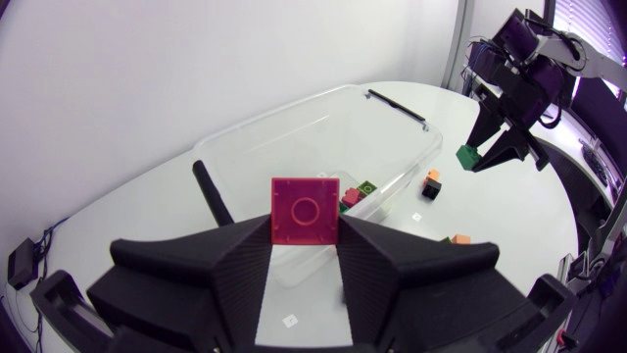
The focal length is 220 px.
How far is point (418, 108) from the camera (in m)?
0.650
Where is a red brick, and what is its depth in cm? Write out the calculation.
Pixel: (306, 210)
Edge pixels: (270, 211), (338, 211)
Size in the image = 338 - 270 = 68 px
True size ≈ 3.2 cm
Depth = focal length × true size / size in the image = 220 × 3.2 / 68 = 10.4 cm
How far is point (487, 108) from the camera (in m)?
0.225
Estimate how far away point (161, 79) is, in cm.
39.3
